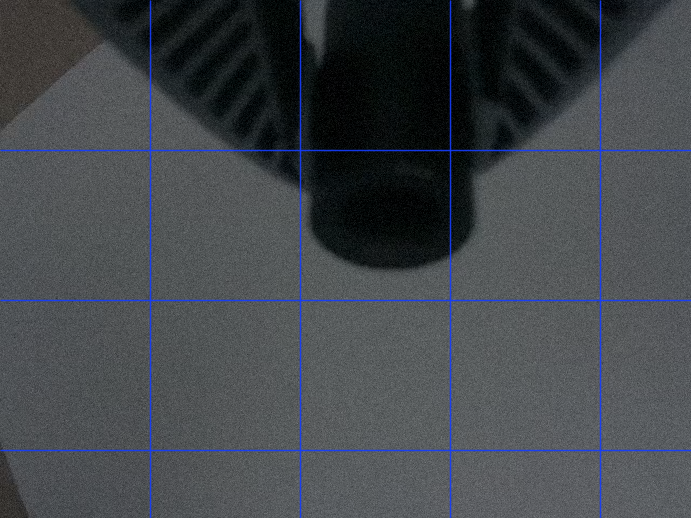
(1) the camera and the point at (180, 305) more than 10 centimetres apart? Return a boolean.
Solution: True
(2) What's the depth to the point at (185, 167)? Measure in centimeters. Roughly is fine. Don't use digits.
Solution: Twenty-seven centimetres
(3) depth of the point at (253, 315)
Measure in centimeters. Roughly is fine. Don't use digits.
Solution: Twenty-nine centimetres
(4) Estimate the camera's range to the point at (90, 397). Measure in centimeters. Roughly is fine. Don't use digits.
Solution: Twenty-seven centimetres
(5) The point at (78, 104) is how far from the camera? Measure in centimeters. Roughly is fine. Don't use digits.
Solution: Twenty-five centimetres
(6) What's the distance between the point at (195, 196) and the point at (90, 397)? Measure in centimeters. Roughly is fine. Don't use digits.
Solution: Twelve centimetres
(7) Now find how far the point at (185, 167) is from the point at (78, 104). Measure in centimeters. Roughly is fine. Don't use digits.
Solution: Six centimetres
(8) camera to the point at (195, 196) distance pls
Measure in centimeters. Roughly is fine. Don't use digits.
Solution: Twenty-seven centimetres
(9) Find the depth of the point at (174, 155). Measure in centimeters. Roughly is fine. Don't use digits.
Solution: Twenty-six centimetres
